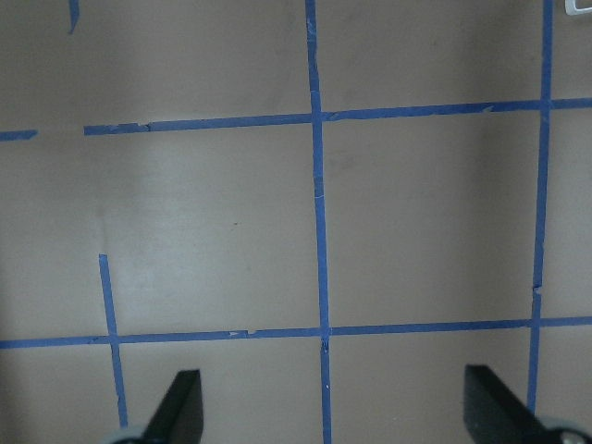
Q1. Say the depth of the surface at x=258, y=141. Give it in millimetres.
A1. 461 mm

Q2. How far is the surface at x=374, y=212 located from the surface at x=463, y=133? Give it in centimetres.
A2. 12.5 cm

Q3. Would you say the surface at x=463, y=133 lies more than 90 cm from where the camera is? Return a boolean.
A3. False

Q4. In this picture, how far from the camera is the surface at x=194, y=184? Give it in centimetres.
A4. 47.1 cm

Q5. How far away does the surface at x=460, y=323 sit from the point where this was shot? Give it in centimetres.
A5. 49.0 cm

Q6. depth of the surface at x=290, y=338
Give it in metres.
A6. 0.498 m

